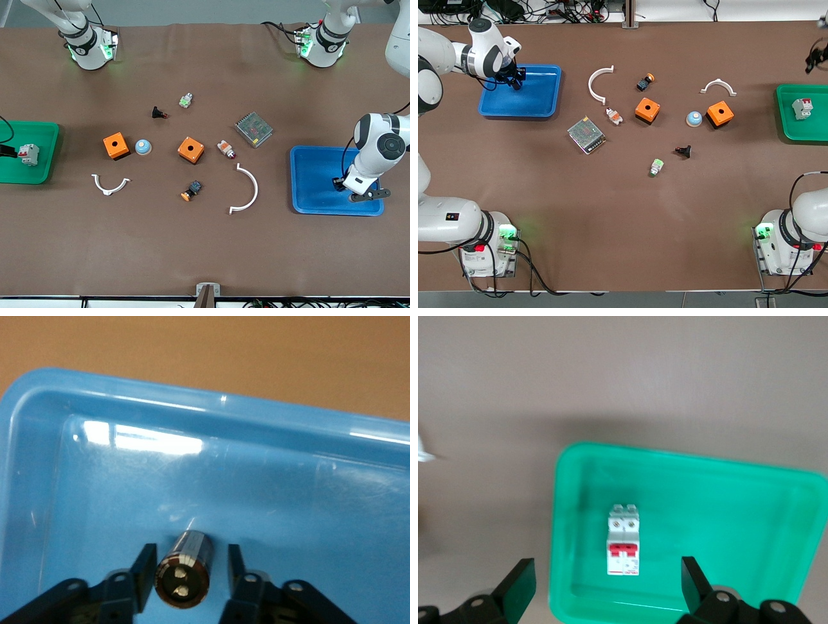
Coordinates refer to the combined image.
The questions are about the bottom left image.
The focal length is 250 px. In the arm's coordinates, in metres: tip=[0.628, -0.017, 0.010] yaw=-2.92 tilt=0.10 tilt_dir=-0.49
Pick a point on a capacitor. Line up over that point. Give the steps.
Capacitor: pixel (186, 570)
Going straight down, the gripper lands at: (191, 566)
Error right in the image ≈ 0.003 m
Error up in the image ≈ 0.013 m
Image right, in the arm's axes = (cos(yaw), sin(yaw)) = (cos(-2.92), sin(-2.92)) = (-0.976, -0.220)
Image up, in the arm's axes = (-sin(yaw), cos(yaw)) = (0.220, -0.976)
Move = error right × image right + error up × image up = 0.003 × (-0.976, -0.220) + 0.013 × (0.220, -0.976) = (0.000, -0.013) m
New position = tip + move = (0.628, -0.017) + (0.000, -0.013) = (0.628, -0.030) m
Distance to move = √(0.000² + (-0.013)²) = 0.013 m
Lined up already (within 0.02 m)? 0.013 < 0.02, so yes
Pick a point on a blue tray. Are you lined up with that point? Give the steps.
Blue tray: pixel (256, 477)
Going straight down, the gripper lands at: (191, 566)
Error right in the image ≈ 0.045 m
Error up in the image ≈ 0.058 m
Image right, in the arm's axes = (cos(yaw), sin(yaw)) = (cos(-2.92), sin(-2.92)) = (-0.976, -0.220)
Image up, in the arm's axes = (-sin(yaw), cos(yaw)) = (0.220, -0.976)
Move = error right × image right + error up × image up = 0.045 × (-0.976, -0.220) + 0.058 × (0.220, -0.976) = (-0.031, -0.067) m
New position = tip + move = (0.628, -0.017) + (-0.031, -0.067) = (0.597, -0.084) m
Distance to move = √((-0.031)² + (-0.067)²) = 0.074 m
Lined up (within 0.02 m)? 0.074 ≥ 0.02, so no
